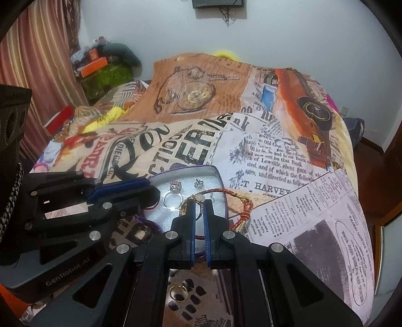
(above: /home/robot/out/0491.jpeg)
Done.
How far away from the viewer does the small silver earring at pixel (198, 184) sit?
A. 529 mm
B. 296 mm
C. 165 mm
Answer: C.
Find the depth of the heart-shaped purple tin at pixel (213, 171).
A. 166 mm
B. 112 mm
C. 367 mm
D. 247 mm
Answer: A.
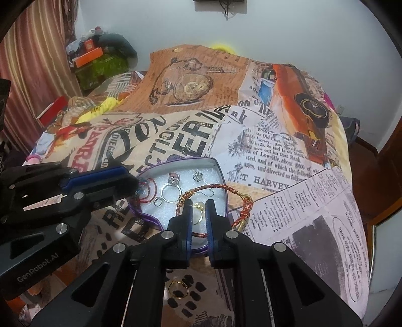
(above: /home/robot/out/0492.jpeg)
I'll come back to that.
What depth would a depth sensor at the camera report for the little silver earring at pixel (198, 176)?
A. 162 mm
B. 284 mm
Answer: A.
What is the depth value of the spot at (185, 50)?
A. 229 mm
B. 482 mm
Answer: B.
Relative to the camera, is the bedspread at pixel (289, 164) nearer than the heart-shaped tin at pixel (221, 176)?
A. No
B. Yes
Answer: A.
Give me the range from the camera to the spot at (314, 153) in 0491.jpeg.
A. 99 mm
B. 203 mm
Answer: B.
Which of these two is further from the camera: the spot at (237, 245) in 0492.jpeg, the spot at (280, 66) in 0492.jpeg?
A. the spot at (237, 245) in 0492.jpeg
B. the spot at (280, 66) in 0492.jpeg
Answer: B.
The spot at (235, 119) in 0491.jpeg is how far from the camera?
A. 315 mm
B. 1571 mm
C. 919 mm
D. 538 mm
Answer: A.
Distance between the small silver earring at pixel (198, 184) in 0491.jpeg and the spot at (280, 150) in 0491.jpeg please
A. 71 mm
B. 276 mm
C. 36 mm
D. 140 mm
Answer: D.
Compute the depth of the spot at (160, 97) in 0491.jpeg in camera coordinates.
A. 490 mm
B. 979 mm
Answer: A.
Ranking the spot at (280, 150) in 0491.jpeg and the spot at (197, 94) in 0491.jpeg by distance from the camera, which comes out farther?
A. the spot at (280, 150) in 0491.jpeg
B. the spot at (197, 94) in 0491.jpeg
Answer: B.
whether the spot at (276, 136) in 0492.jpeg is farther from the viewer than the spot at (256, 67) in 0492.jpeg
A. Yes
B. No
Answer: B.
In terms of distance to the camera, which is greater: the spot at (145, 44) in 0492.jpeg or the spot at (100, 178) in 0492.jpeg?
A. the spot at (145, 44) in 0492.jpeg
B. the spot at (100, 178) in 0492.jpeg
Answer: A.
